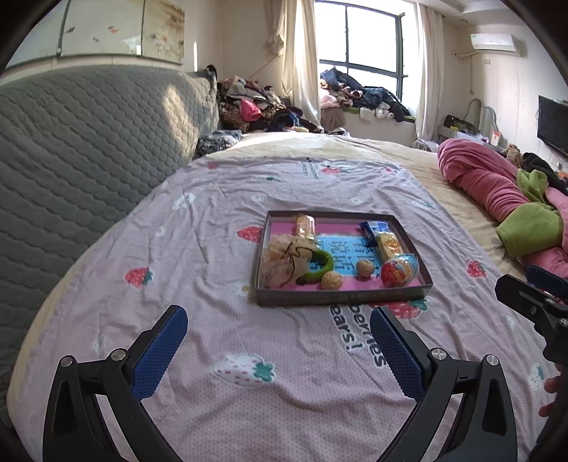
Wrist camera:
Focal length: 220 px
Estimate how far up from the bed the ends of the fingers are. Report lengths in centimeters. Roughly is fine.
The tips are 16 centimeters up.

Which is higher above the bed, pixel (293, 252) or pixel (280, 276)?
It's pixel (293, 252).

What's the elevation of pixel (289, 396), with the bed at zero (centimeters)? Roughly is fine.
It's 0 centimeters up.

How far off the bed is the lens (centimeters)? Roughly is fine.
The camera is at 27 centimeters.

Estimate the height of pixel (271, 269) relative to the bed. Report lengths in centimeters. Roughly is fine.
It's 2 centimeters up.

